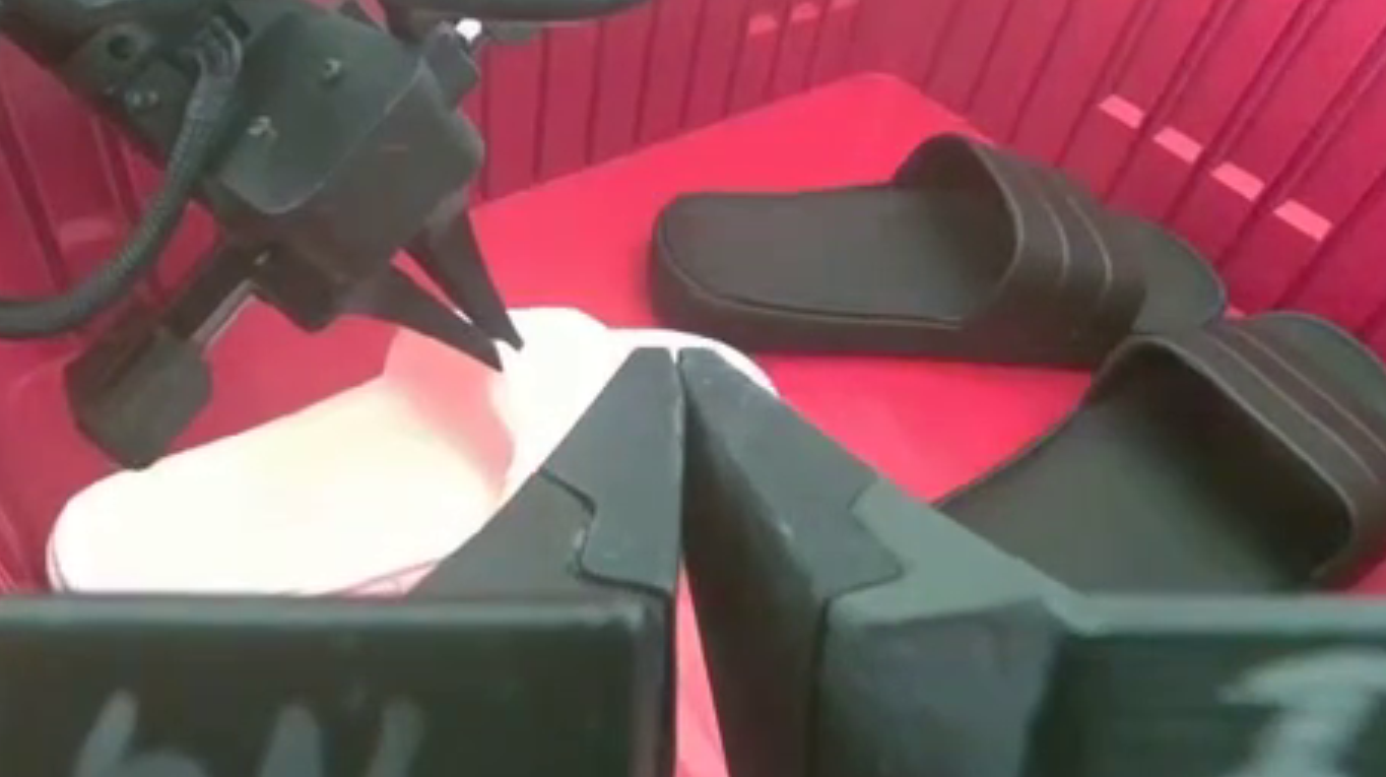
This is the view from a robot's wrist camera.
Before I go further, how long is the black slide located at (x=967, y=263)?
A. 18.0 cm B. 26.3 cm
B.
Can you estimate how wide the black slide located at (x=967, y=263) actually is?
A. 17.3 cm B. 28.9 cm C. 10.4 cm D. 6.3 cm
C.
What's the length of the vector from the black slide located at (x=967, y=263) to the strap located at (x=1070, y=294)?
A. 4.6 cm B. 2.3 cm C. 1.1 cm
A.
